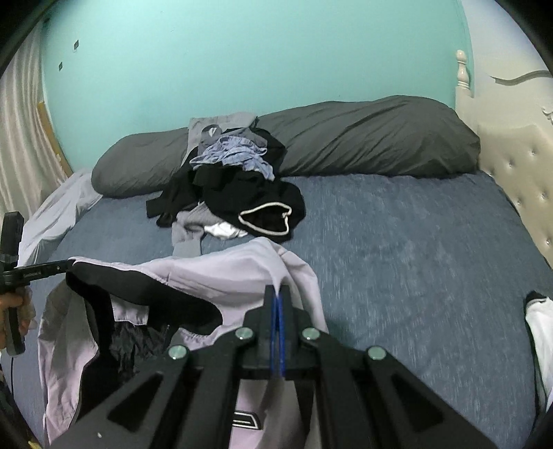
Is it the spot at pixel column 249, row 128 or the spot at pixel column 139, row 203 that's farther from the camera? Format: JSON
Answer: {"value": "spot at pixel column 139, row 203"}
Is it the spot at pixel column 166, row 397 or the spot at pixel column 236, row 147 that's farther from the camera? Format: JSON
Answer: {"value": "spot at pixel column 236, row 147"}
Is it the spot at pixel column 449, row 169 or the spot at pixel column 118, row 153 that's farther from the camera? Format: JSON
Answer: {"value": "spot at pixel column 118, row 153"}
